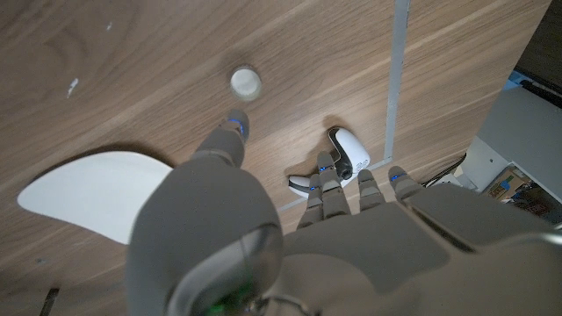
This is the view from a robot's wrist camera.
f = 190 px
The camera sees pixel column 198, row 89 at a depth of 253 millimetres.
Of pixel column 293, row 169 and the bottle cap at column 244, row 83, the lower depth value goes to the bottle cap at column 244, row 83.
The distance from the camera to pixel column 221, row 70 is 245 millimetres.
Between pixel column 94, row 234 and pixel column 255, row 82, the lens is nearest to pixel column 255, row 82.
